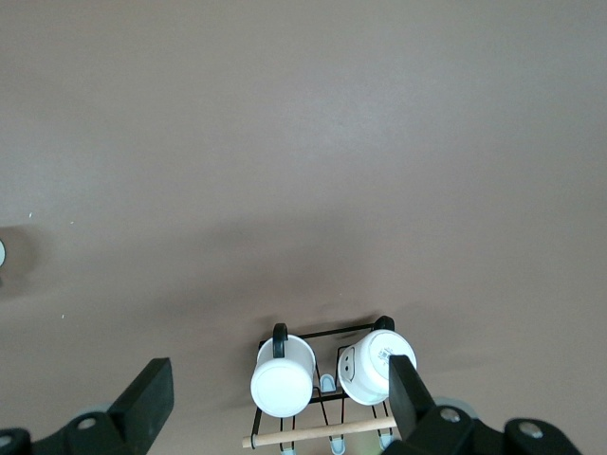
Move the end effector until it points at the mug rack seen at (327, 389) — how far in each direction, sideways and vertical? 4.5 cm right, 20.9 cm down.
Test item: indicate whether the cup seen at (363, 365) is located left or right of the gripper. Right.
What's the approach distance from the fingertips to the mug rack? ~33.6 cm.
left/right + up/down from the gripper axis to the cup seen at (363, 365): 9.4 cm right, 17.0 cm down.
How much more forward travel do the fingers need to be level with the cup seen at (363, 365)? ~32.8 cm.
